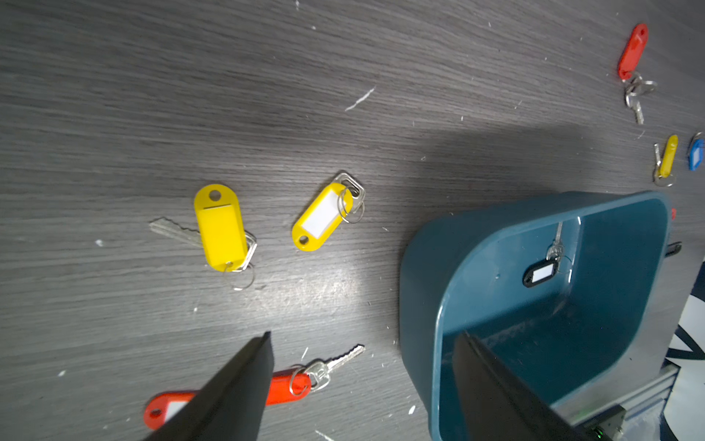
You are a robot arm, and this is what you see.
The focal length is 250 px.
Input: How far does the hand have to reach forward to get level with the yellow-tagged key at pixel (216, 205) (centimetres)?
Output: 6.4 centimetres
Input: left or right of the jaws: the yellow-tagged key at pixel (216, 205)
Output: Left
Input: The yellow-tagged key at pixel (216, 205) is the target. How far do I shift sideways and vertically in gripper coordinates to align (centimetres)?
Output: 8.0 centimetres left, 2.9 centimetres up
